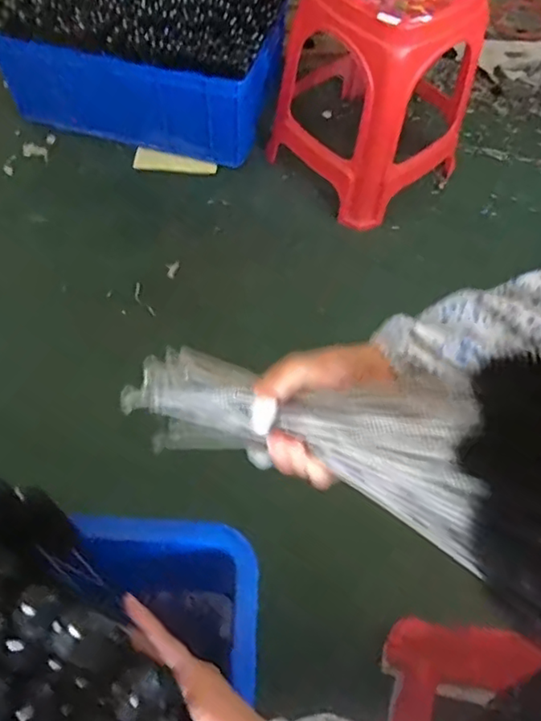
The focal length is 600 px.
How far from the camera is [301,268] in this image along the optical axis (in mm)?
1226

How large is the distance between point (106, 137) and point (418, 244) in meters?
0.780

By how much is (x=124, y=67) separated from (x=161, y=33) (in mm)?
128

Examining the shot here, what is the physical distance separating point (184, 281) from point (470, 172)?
0.695 meters

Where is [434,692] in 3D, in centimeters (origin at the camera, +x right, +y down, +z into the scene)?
(20.1, 40.6, 75.5)

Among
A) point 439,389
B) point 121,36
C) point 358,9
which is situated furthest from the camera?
point 121,36

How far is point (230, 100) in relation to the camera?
1224 mm

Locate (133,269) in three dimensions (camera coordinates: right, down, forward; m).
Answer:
(-0.290, -0.194, 1.264)

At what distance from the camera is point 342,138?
4.957ft

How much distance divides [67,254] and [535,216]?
41.53 inches

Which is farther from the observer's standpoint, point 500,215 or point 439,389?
point 500,215

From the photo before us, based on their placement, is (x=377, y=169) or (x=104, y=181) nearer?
(x=377, y=169)

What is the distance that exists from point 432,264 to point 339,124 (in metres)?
0.470

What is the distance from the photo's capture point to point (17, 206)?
1379 mm

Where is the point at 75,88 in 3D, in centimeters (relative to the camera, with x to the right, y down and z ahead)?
(-43.6, -61.0, 131.1)

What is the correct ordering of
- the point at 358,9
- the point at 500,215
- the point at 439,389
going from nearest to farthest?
1. the point at 439,389
2. the point at 358,9
3. the point at 500,215

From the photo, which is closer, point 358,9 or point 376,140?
point 358,9

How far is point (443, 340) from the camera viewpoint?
383 mm

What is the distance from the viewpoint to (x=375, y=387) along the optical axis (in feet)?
1.249

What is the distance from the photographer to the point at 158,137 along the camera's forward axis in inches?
55.09

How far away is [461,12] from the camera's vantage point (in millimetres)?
1036

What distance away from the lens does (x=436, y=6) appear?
101.1cm

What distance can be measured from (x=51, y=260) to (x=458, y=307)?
1115 mm
